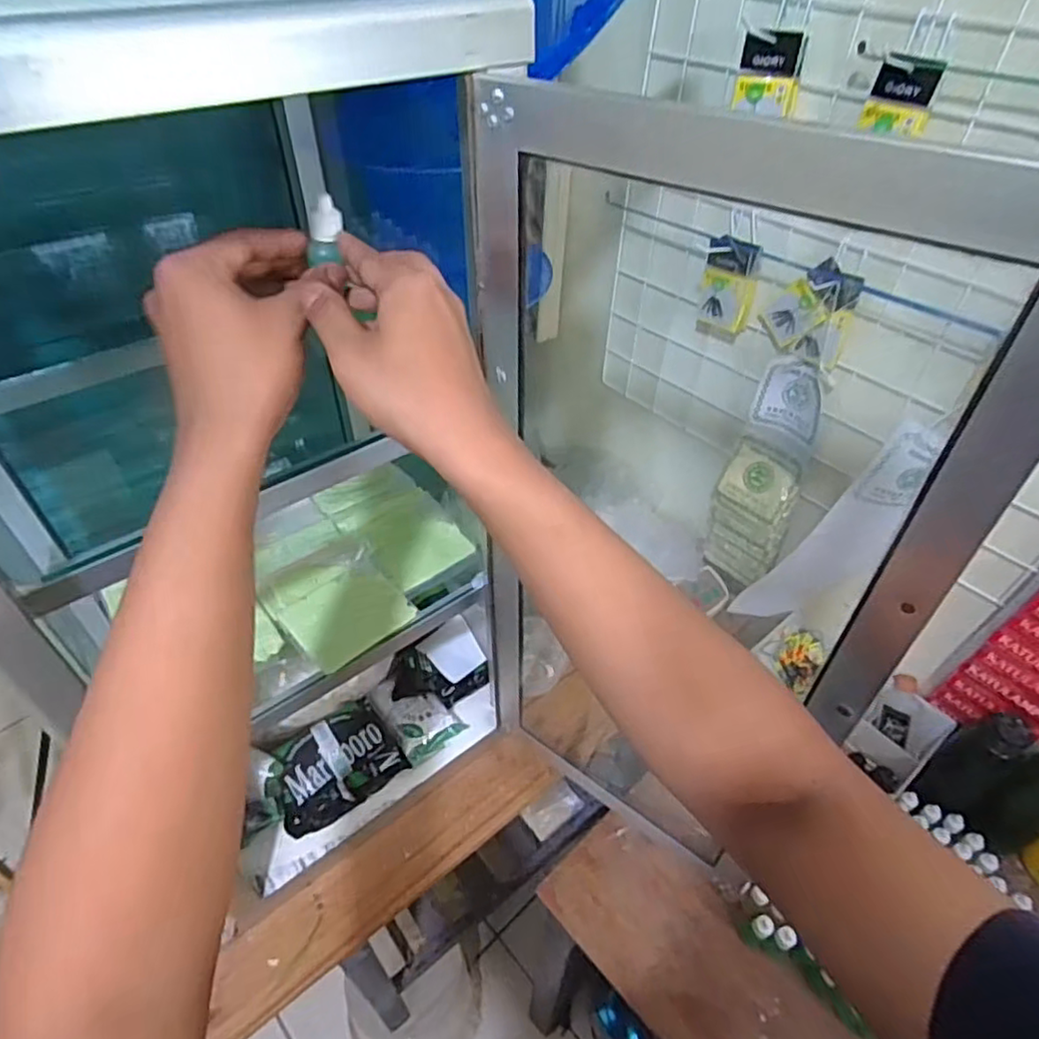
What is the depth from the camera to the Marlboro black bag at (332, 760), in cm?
67.5
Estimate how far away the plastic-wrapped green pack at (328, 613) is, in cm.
60.0
